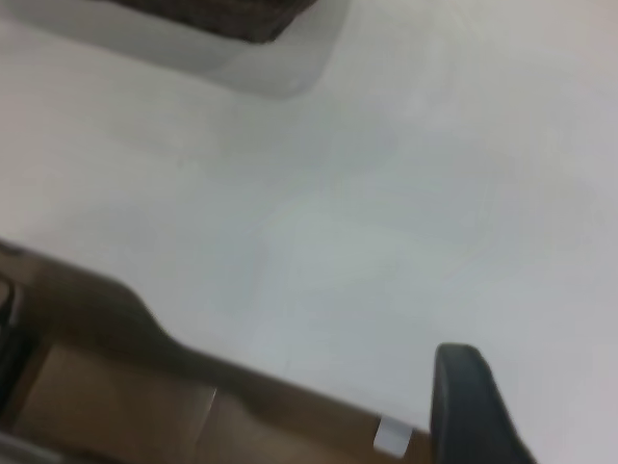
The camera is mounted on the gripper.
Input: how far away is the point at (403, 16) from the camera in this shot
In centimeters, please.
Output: 47.0
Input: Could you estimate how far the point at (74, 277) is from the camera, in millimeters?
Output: 418
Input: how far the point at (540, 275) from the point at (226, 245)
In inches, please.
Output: 8.2
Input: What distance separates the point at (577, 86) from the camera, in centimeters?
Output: 46.0
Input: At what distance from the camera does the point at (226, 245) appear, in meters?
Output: 0.417
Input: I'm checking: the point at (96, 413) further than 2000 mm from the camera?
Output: Nope
